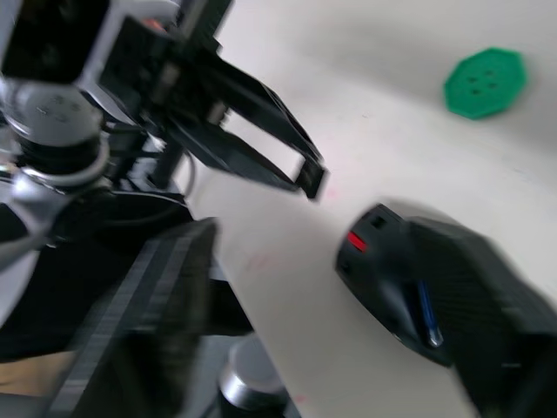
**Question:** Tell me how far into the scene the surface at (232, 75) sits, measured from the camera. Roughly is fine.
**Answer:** around 0.15 m

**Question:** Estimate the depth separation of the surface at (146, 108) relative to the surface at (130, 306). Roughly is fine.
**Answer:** around 0.09 m

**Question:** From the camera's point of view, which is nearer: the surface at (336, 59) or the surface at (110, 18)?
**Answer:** the surface at (110, 18)

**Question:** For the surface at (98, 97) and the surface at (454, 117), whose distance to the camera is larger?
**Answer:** the surface at (454, 117)

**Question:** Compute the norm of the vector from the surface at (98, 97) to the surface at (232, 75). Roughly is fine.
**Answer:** around 0.06 m

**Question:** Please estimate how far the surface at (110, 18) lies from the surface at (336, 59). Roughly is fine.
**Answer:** around 0.22 m

